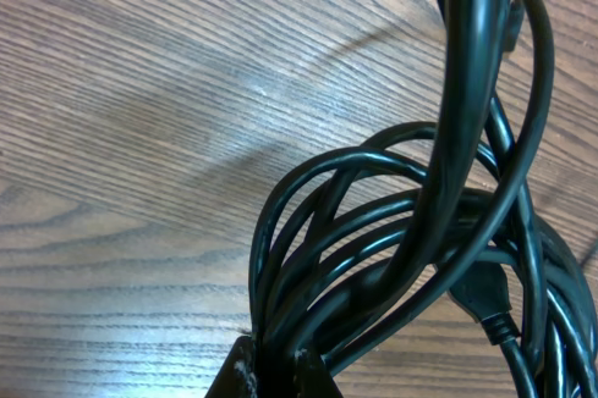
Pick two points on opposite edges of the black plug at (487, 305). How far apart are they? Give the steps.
True size ~ 1.3 cm
Endpoints: (473, 319), (508, 288)
Apparent size = sqrt((508 - 473)**2 + (319 - 288)**2) = 47 px
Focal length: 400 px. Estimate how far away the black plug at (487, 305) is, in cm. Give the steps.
Depth = focal length * true size / apparent size = 400 * 1.3 / 47 = 11.1 cm
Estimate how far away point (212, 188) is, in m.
0.203
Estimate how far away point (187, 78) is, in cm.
19.3
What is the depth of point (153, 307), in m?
0.206
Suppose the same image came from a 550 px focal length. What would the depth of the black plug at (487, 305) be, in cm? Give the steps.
Depth = focal length * true size / apparent size = 550 * 1.3 / 47 = 15.2 cm
